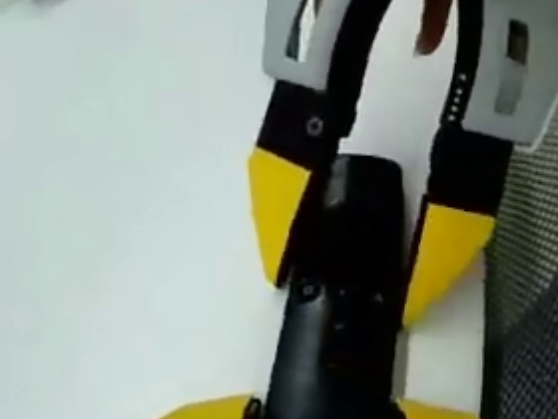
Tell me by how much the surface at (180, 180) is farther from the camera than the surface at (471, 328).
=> approx. 60 mm
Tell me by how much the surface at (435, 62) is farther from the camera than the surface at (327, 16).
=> approx. 140 mm
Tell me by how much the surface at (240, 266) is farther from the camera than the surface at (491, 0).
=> approx. 79 mm
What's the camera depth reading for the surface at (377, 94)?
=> approx. 228 mm
